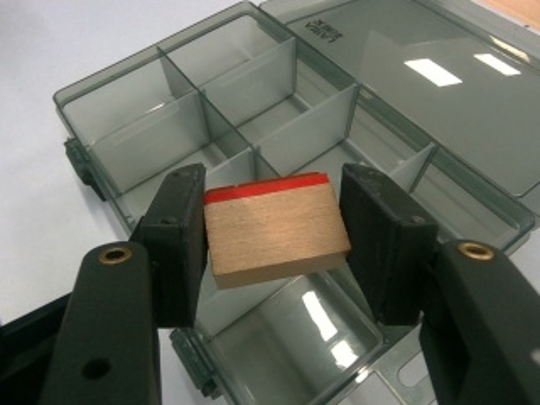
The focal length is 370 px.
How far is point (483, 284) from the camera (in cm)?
6.0
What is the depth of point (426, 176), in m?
0.20
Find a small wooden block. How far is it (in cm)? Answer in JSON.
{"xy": [275, 232], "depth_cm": 8.8}
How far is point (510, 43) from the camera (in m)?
0.25
